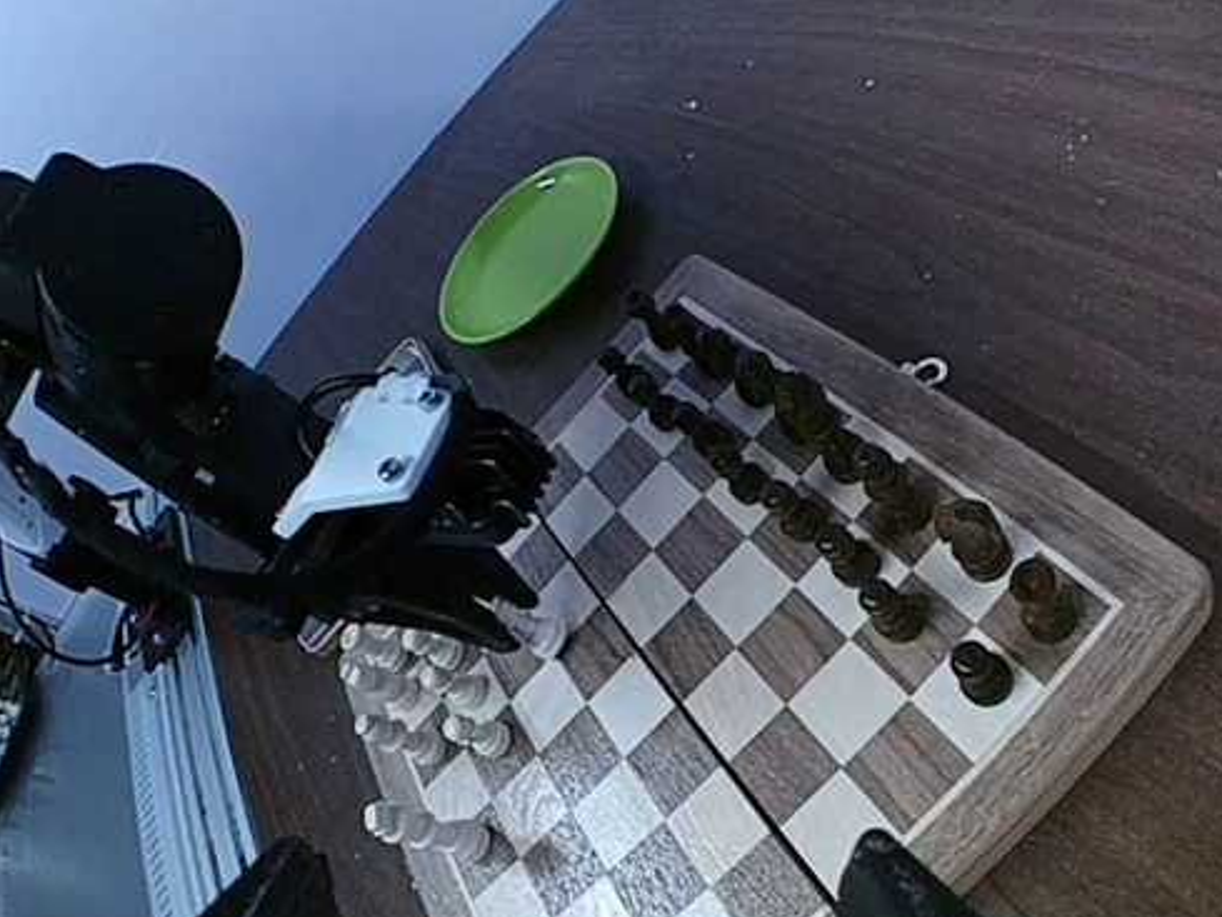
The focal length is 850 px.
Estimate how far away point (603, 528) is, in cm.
35.8
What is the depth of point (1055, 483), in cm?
23.7
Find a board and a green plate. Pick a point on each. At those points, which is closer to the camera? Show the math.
Board: pixel (723, 723), depth: about 27.2 cm
Green plate: pixel (523, 253), depth: about 56.3 cm
Comparison: 27.2 < 56.3
Closer to the camera: board
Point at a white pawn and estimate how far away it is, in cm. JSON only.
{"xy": [486, 735], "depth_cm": 32.7}
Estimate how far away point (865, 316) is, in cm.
35.3
